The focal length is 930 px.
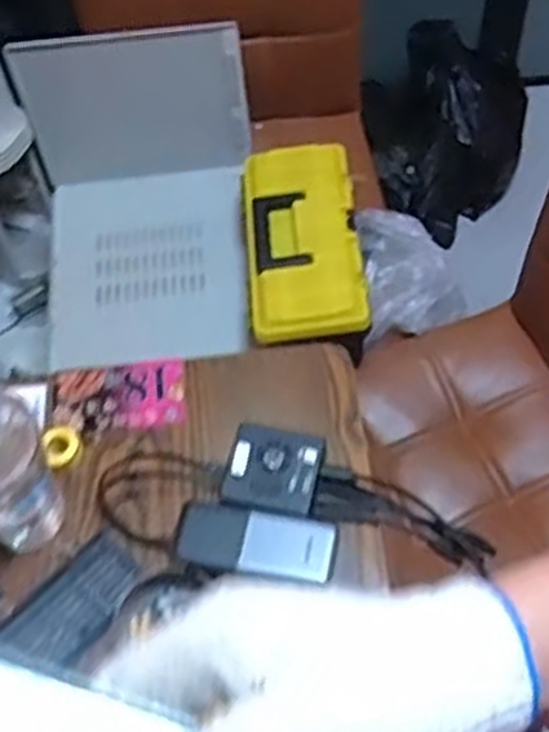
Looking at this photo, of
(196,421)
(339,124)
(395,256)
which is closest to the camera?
(196,421)

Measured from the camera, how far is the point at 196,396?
2.879 feet

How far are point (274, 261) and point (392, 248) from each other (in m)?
0.185

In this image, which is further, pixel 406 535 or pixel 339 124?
pixel 339 124

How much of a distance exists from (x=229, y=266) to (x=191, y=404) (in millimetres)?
473

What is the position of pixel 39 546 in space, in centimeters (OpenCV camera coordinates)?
(-19.5, 15.0, 81.0)

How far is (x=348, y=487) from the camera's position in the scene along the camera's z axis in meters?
0.816

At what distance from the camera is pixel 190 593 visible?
0.773 m

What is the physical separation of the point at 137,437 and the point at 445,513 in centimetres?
44.6

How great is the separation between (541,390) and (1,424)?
0.733 m

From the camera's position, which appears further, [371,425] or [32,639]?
[371,425]

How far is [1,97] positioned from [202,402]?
97.1cm

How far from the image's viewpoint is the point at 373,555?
799mm

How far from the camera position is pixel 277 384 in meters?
0.875

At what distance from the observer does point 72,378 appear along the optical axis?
88.8cm

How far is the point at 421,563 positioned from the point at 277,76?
834 mm

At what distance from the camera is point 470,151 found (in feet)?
5.878

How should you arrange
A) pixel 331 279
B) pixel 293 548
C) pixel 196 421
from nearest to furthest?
pixel 293 548, pixel 196 421, pixel 331 279

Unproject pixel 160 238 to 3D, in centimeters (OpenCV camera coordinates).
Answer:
(-16.4, -18.6, 135.4)

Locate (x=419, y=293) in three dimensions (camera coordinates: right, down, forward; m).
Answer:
(0.193, -0.097, 1.229)

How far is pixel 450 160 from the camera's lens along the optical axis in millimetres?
1785

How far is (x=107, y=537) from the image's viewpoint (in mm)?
811

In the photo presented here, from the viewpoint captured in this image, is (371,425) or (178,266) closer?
(371,425)
